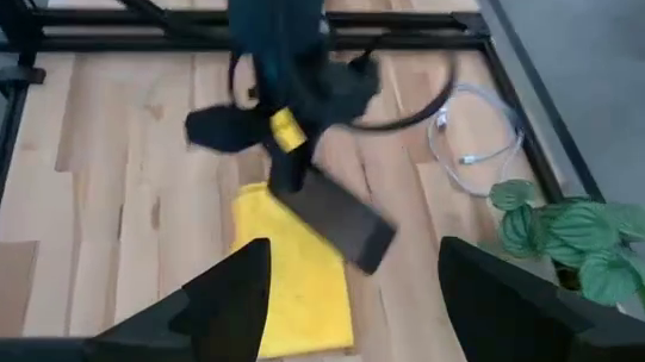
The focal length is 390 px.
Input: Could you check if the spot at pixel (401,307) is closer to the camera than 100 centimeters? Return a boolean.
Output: True
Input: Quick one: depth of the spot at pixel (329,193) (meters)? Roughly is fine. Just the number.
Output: 0.37
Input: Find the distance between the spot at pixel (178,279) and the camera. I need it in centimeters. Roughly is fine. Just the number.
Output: 45
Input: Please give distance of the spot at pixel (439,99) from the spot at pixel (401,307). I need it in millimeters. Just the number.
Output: 352
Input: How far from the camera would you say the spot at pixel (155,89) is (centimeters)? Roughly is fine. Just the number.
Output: 57
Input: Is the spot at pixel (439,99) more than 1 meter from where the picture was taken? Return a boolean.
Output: False
